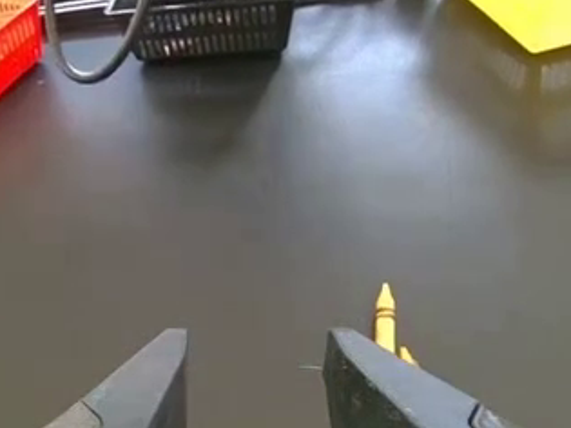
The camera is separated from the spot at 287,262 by 33.4 centimeters.
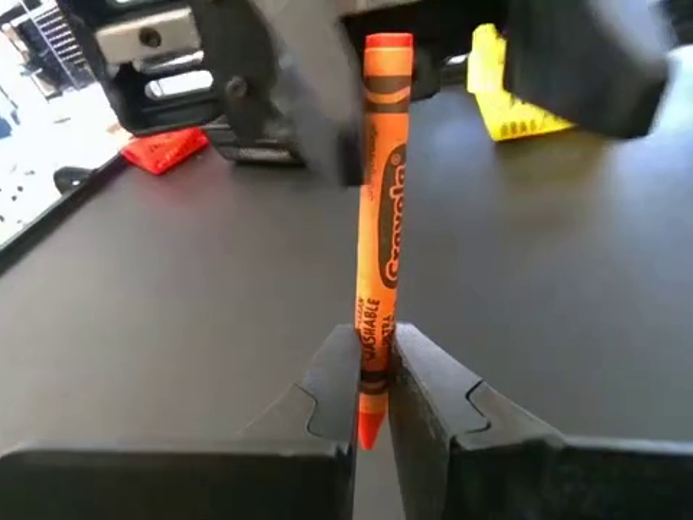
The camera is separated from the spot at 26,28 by 208.8 centimeters.
